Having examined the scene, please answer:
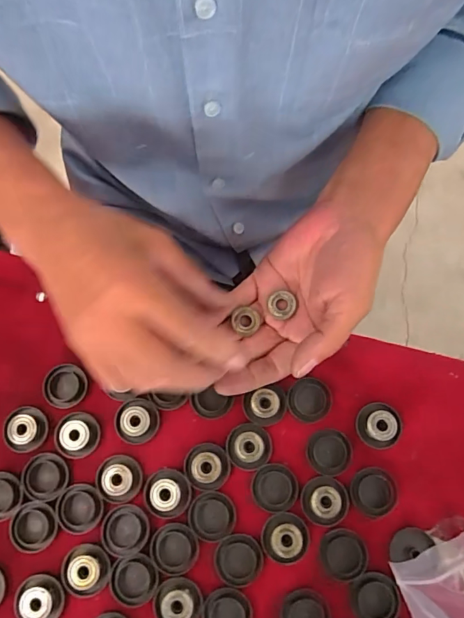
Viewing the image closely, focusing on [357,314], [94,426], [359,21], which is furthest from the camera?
[94,426]

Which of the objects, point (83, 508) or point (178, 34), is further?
point (83, 508)

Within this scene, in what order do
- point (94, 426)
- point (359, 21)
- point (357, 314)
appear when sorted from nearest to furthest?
point (359, 21)
point (357, 314)
point (94, 426)

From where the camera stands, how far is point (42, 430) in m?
0.33

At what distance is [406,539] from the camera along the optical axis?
12.05 inches

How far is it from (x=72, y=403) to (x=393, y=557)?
25.6 cm

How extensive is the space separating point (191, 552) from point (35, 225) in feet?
0.79

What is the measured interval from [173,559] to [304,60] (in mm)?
333

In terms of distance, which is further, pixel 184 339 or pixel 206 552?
pixel 206 552

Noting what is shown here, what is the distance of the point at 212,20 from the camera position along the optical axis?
0.24 metres

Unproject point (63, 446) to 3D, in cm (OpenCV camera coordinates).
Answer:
(-12.5, 10.3, 32.4)

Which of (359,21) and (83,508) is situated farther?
(83,508)

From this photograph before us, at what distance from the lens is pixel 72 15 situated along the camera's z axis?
246mm

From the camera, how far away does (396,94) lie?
336mm

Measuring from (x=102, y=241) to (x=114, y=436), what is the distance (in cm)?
15.1

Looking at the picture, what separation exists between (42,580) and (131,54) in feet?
1.13

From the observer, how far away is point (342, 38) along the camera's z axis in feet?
0.83

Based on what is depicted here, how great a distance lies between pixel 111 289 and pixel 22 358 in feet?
0.48

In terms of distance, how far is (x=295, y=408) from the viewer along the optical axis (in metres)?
0.33

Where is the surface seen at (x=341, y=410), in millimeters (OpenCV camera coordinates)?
(82, 77, 333)

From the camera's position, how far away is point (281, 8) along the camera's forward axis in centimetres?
23.7

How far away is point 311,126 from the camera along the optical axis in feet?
1.12

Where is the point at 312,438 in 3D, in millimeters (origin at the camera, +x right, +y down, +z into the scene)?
(60, 97, 327)
